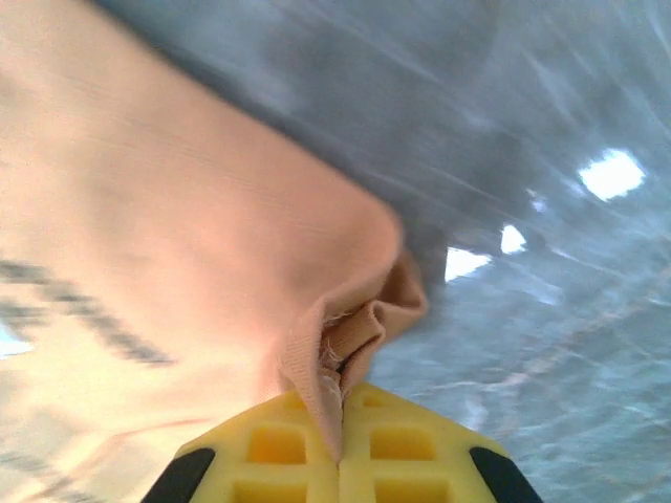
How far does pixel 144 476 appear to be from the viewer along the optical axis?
0.15m

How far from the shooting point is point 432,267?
0.09m

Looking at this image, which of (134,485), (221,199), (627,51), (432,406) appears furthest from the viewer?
(134,485)

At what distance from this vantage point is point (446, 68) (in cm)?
7.1

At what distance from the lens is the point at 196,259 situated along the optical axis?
96mm

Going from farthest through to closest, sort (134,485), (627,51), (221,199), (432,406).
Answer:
(134,485), (432,406), (221,199), (627,51)

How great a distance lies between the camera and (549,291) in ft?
0.29

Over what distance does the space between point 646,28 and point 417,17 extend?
0.118 feet

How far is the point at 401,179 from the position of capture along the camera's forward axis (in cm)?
8.1

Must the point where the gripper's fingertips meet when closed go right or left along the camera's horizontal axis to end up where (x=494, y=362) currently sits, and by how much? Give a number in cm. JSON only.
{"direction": "right", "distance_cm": 3.8}

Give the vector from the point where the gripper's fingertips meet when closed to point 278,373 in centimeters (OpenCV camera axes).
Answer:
(-1.7, -0.1, 1.7)

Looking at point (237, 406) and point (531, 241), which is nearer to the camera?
point (531, 241)

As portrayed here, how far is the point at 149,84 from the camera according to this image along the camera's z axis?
7.8 cm

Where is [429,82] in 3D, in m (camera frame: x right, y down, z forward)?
(0.016, -0.029, 0.072)

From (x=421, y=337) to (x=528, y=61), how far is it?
0.06 metres

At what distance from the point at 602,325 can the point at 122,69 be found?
0.374ft

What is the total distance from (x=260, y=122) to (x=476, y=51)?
41 mm

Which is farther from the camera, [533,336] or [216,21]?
[533,336]

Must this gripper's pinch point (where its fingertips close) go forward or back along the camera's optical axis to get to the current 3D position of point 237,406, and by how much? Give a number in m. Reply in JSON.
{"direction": "forward", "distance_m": 0.027}

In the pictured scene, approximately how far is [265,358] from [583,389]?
8.1 cm

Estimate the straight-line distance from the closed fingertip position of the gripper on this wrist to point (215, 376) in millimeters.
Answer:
40

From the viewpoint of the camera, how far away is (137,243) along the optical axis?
95mm

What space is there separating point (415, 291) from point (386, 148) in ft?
0.11

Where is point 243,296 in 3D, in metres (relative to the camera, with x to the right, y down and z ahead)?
(-0.023, 0.012, 0.099)

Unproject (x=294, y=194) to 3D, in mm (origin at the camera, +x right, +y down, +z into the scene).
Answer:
(-10, -11, 85)

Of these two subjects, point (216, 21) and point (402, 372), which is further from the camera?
point (402, 372)

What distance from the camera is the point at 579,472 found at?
0.12 m
